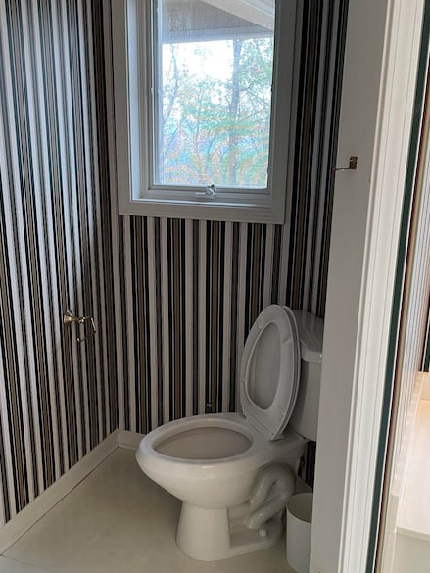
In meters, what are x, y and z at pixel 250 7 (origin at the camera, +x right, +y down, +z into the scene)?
(0.13, -1.05, 2.55)

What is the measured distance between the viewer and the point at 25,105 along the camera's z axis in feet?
7.31

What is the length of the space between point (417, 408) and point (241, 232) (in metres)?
0.96

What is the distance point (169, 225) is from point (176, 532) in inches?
49.2

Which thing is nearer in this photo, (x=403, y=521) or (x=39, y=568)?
(x=403, y=521)

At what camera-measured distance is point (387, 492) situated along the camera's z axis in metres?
1.54

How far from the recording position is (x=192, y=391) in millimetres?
2902

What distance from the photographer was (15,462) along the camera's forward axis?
7.62 feet

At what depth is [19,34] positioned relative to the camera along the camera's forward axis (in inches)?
85.2

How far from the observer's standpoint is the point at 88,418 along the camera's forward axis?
2811mm

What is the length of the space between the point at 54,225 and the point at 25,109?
44 centimetres

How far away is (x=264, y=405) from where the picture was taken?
2.47m

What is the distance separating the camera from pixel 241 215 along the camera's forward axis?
262 cm

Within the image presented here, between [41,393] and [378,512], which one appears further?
[41,393]

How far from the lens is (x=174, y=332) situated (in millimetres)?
2868

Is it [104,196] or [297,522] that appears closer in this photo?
[297,522]

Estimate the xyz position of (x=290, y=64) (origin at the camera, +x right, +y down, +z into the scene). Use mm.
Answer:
(270, -801, 2432)

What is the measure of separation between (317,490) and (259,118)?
61.1 inches

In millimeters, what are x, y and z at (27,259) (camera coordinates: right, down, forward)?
(-670, -98, 2303)

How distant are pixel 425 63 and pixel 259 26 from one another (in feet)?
4.49

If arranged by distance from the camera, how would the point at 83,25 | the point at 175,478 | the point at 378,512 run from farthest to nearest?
1. the point at 83,25
2. the point at 175,478
3. the point at 378,512

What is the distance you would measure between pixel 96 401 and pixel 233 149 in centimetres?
124

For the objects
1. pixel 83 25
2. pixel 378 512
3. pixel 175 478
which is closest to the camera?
pixel 378 512
